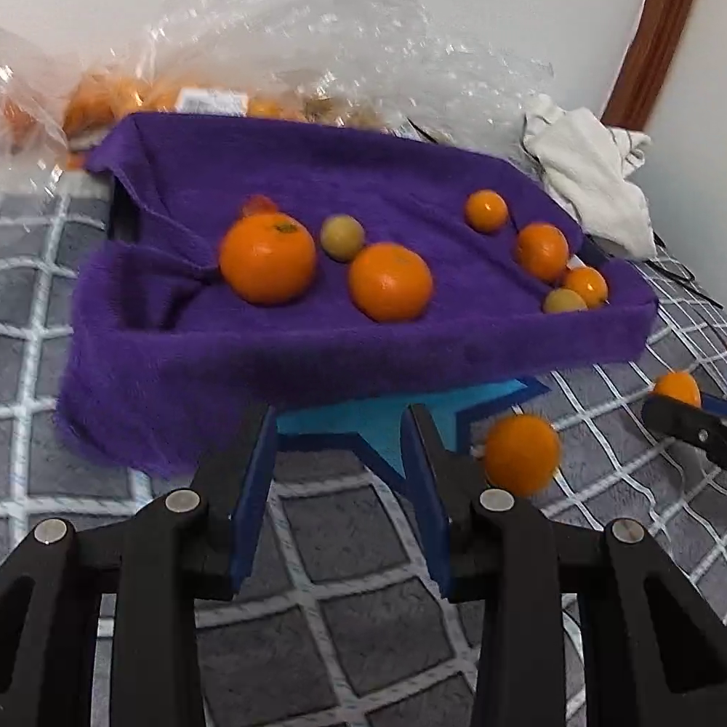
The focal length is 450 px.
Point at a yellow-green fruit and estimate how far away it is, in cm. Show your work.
Position in the image: (343, 235)
Endpoints: (326, 252), (357, 221)
Size in pixels = √((357 − 326)² + (252 − 221)²) = 44 px
True size ≈ 2.4 cm
Distance = focal length × true size ÷ size in pixels = 450 × 2.4 ÷ 44 = 24.5 cm
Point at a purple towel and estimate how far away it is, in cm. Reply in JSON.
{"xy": [169, 354], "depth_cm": 12.7}
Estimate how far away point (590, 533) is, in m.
0.07
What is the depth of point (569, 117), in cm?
42.8
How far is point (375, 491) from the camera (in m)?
0.15
